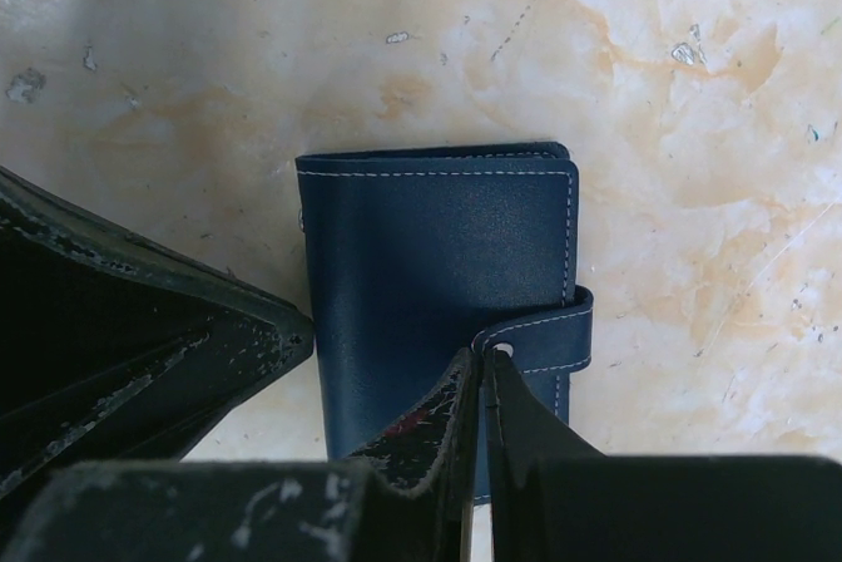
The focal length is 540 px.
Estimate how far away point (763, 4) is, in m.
0.17
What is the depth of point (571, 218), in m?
0.15
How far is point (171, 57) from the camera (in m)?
0.13
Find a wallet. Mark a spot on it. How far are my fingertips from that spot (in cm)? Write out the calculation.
Where the fingertips would meet: pixel (483, 358), depth ≈ 14.9 cm
Wallet: pixel (440, 226), depth ≈ 14.1 cm
Forward = object depth - fingertip depth = 14.1 - 14.9 = -0.8 cm
Right of the fingertips ≈ -1.1 cm
Down from the fingertips ≈ -3.5 cm
Distance = √(forward² + right² + down²) = √((-0.8)² + (-1.1)² + (-3.5)²) = 3.8 cm
